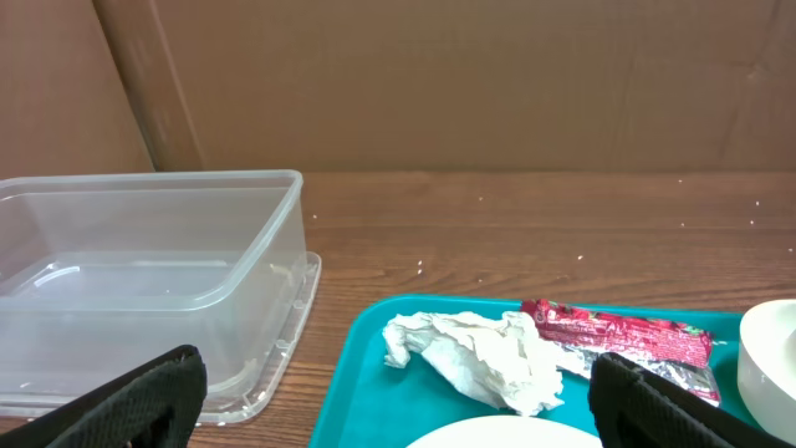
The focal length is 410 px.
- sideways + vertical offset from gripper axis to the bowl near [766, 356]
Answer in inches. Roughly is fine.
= right 8, then down 4
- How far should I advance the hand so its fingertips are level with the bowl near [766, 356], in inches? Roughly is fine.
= 4
